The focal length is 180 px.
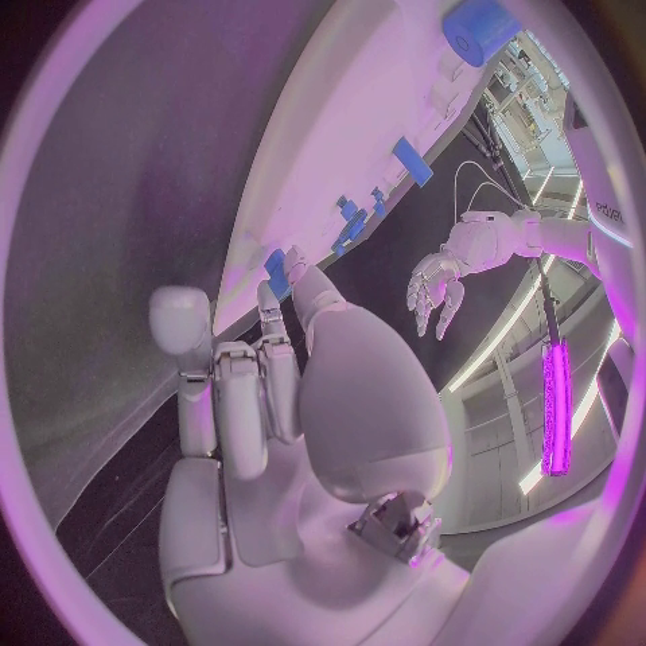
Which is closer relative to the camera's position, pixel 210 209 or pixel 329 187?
pixel 210 209

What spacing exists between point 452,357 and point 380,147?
57.57 inches

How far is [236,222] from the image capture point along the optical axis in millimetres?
84

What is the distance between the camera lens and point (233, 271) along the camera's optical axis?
11.2 centimetres

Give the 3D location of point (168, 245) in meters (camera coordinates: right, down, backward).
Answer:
(-0.063, -0.026, -0.059)

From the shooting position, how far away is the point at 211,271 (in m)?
0.10

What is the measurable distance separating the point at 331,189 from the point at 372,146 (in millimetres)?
36

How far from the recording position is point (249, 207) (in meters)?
0.08

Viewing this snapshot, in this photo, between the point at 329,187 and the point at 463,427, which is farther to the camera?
the point at 463,427

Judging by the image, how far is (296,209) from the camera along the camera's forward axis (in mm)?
92

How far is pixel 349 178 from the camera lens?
0.11 meters

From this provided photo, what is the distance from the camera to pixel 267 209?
0.08 meters

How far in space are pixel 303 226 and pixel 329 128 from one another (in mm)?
68

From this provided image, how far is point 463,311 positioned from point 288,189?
4.500ft

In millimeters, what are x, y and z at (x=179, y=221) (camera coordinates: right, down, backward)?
(-55, -32, -56)

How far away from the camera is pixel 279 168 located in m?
0.06

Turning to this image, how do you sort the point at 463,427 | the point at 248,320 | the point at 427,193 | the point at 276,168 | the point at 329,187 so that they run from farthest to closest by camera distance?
the point at 463,427 > the point at 427,193 > the point at 248,320 > the point at 329,187 > the point at 276,168

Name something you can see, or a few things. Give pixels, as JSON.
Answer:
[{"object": "thin white light strip", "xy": [518, 312]}]
